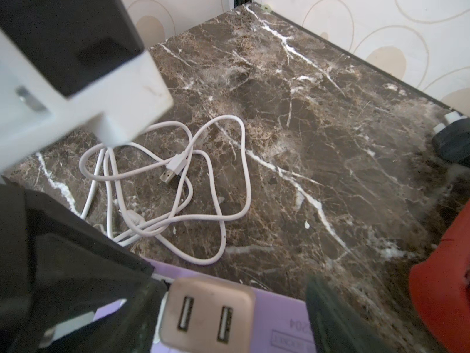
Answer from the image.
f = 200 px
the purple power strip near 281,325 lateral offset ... 2.9 centimeters right
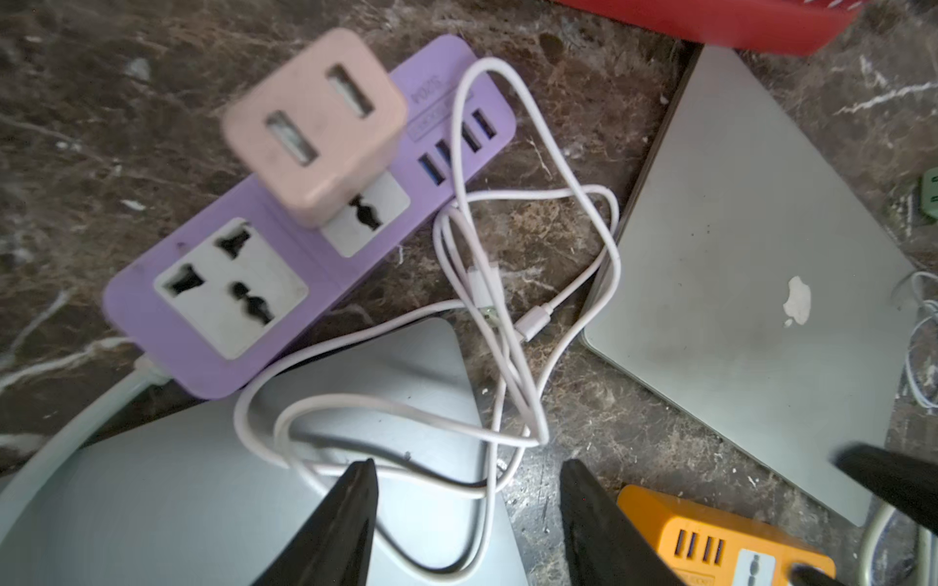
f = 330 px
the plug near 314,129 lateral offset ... 3.6 centimeters left
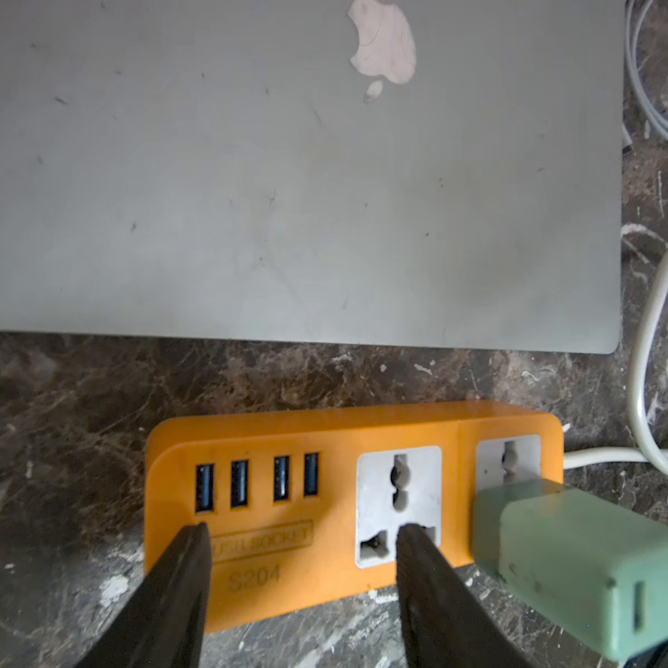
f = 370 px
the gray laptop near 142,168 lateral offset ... 4.6 centimeters left
